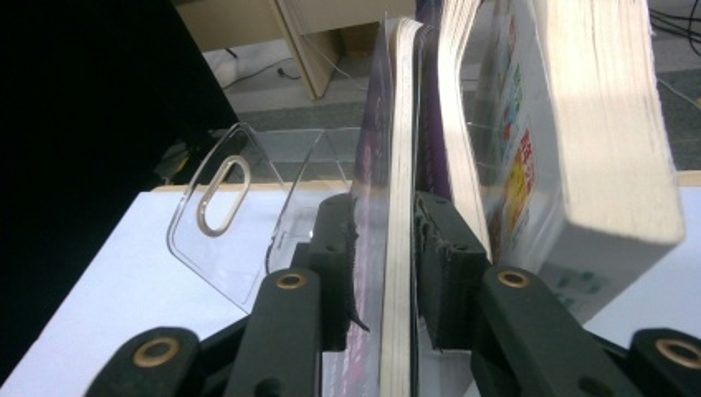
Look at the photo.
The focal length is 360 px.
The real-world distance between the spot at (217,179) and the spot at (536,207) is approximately 280 mm.
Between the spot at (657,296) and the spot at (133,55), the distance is 1555 mm.
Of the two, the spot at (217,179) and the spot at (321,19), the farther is the spot at (321,19).
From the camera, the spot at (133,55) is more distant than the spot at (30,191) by 169 mm.
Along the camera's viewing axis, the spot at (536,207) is 85 mm out.
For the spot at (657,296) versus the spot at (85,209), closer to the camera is the spot at (657,296).
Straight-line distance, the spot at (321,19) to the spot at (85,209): 1156 mm.
